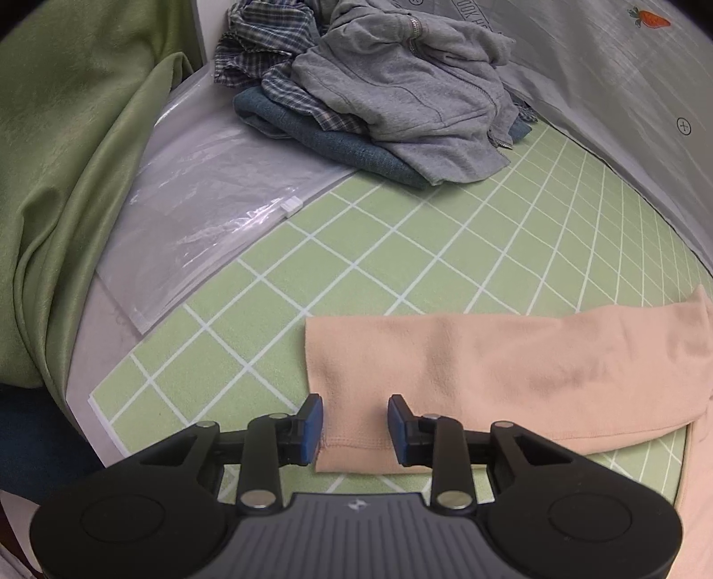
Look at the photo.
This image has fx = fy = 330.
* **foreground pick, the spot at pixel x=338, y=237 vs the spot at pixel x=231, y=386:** The spot at pixel x=231, y=386
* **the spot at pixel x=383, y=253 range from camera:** 0.230 metres
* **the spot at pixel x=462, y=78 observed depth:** 0.293 metres
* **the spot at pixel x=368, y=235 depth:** 0.236 metres
